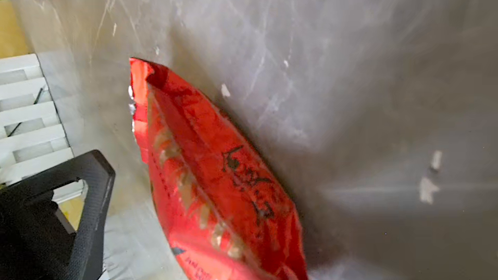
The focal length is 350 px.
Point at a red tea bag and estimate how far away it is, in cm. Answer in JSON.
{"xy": [225, 210], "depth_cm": 9.7}
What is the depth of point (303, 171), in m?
0.10
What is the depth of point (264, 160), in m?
0.12
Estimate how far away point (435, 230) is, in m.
0.07
